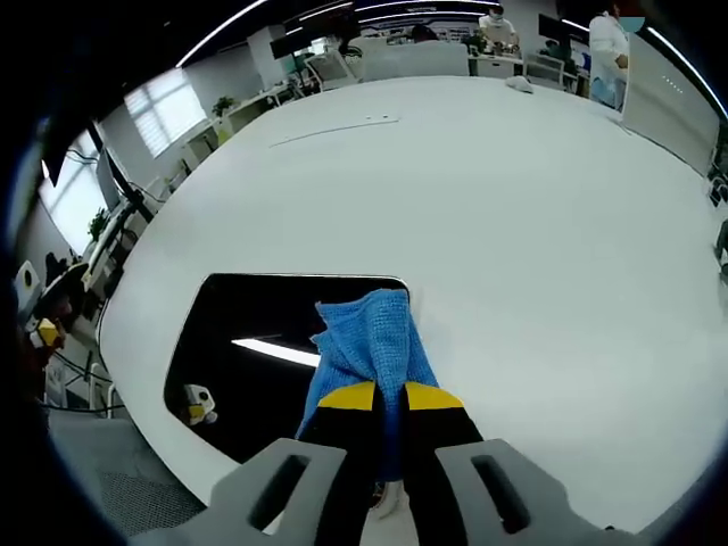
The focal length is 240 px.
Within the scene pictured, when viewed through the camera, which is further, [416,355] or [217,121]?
[217,121]

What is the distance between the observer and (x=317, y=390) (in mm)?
119

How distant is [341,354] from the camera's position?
4.66 inches

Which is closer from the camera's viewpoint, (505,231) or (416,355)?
(416,355)

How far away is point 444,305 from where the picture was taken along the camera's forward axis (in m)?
0.16

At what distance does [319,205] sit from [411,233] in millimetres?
116

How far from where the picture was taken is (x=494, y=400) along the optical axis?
4.52 inches

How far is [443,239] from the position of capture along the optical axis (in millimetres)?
190

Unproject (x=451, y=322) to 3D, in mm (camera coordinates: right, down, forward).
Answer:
(48, 30, 149)

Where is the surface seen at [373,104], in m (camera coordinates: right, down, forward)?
(-0.011, -0.432, 0.484)

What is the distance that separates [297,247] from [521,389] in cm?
21.8

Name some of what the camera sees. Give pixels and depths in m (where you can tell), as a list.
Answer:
- white round table (479, 192): 0.216 m
- mirror (267, 341)
- blue cleaning cloth (370, 341): 0.110 m

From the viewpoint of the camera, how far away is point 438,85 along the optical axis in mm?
551

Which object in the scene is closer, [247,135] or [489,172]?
[489,172]

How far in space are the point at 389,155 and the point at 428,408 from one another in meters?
0.30

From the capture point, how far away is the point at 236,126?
278.4 centimetres

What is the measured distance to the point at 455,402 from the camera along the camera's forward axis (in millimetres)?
85

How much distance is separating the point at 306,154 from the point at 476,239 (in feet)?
1.06
